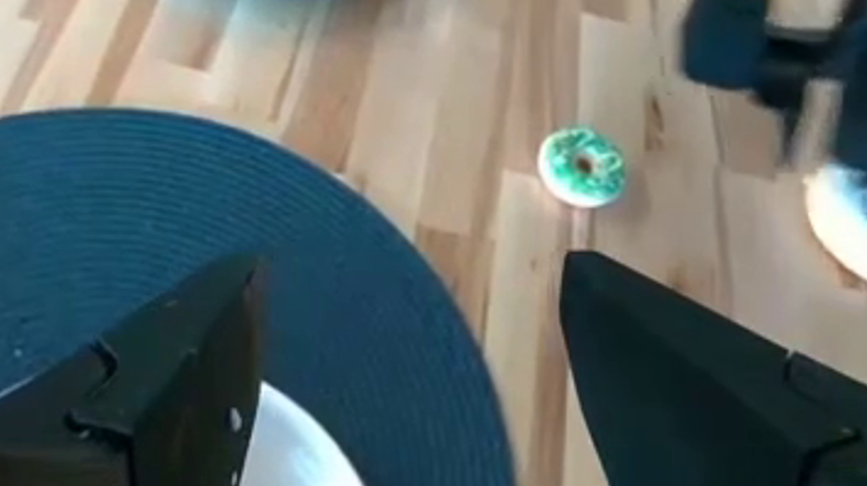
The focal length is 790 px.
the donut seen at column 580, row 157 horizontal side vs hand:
right
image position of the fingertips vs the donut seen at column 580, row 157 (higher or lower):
lower
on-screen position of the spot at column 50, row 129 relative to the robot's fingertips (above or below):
above
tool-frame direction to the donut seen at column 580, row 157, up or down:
down
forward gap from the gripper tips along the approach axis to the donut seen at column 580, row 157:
0.339 metres
